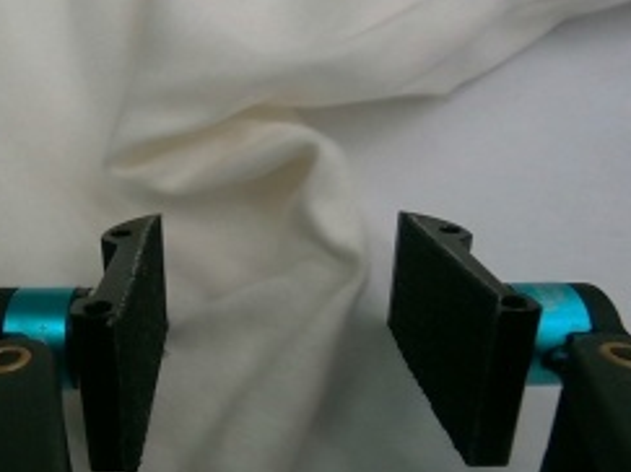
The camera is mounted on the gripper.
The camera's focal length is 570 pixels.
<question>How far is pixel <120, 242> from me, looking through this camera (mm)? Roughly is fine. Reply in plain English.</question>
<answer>Around 92mm.</answer>
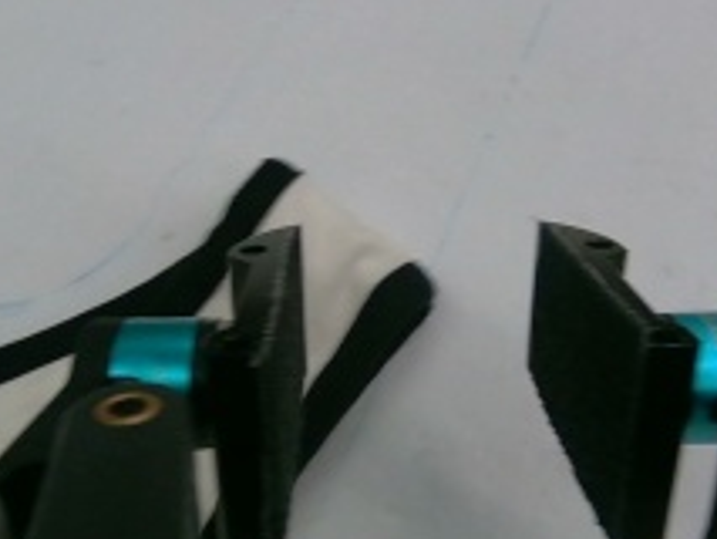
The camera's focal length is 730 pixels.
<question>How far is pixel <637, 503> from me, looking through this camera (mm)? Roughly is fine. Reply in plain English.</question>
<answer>Around 84mm.</answer>
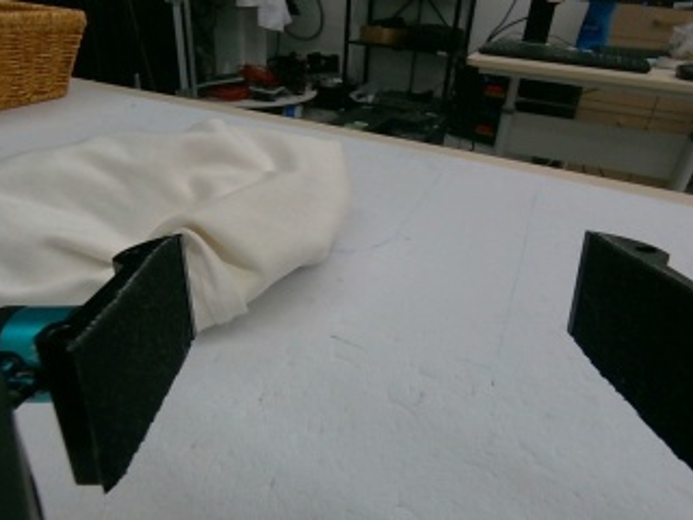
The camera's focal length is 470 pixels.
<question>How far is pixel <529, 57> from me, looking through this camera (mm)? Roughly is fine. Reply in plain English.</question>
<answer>Around 1268mm.</answer>
